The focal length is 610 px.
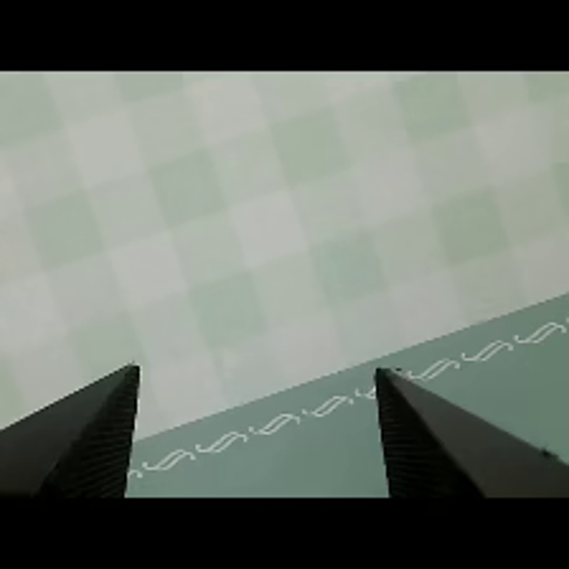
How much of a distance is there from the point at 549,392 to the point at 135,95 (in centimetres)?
31.1

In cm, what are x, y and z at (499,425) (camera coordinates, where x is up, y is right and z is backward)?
(-8.2, 14.6, -38.0)

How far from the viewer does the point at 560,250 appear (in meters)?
0.374

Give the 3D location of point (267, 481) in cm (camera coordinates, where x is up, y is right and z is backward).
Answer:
(-11.6, 0.2, -37.6)

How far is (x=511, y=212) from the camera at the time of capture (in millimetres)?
372

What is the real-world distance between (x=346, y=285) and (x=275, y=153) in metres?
0.091

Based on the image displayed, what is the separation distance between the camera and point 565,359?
0.378m

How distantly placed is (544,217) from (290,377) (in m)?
0.184

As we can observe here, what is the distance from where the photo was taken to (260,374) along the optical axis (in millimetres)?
373

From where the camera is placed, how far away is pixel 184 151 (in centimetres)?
36.5

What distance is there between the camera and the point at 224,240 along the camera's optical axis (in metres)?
0.368

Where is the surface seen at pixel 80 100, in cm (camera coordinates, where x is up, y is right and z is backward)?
(11.5, -11.0, -36.1)

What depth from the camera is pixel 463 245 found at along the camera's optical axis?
372 mm

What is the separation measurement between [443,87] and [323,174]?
88 millimetres

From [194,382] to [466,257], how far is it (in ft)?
0.599

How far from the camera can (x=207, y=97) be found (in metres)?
0.363

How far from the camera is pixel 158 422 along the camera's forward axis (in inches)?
14.69

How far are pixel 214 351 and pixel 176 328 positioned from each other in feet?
0.088
